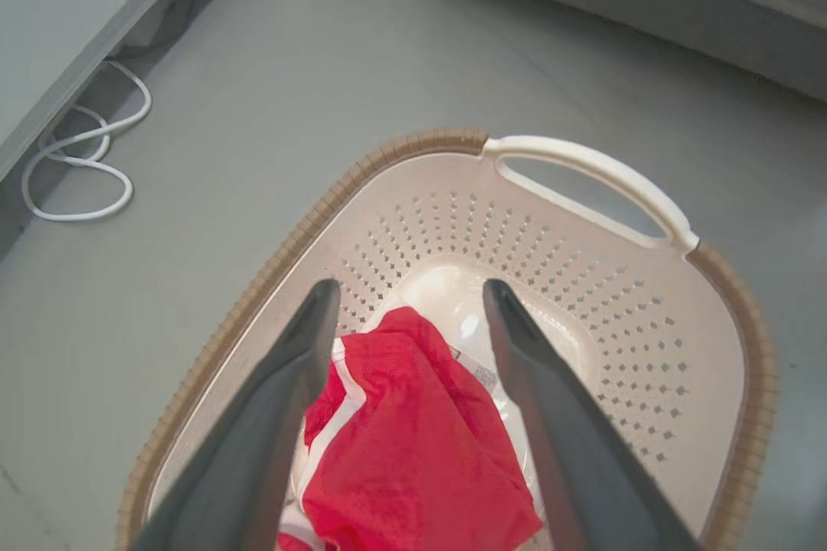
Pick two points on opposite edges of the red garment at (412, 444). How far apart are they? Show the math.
Physical size: about 15.1 cm
Opposite edges: (297, 487), (498, 412)
Apparent size = sqrt((498 - 297)^2 + (487 - 412)^2) = 215 px
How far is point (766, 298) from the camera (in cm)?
30.6
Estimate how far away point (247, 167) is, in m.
0.402
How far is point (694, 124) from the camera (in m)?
0.362
